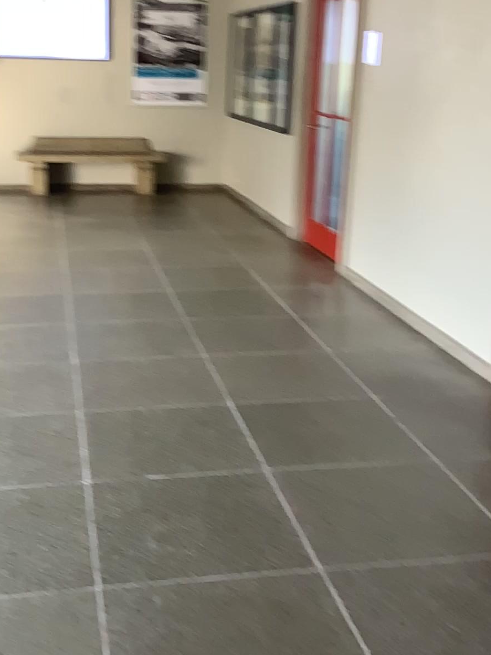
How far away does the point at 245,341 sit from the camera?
494cm

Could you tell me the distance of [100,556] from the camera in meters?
2.80

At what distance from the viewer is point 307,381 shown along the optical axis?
14.4ft

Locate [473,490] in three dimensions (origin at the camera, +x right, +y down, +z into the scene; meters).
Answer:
(0.84, 0.60, 3.36)

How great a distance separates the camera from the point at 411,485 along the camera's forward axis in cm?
337

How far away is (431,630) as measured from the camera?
2.53 m

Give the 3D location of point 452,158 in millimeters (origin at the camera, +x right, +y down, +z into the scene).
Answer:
(1101, -901, 4752)

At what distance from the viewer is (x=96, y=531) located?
2.94 m

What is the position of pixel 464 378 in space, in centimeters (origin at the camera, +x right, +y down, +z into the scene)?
(109, 25, 451)

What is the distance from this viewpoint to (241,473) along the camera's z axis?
339 cm

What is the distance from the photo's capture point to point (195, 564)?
279cm

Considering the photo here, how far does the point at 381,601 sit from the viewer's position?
2649mm
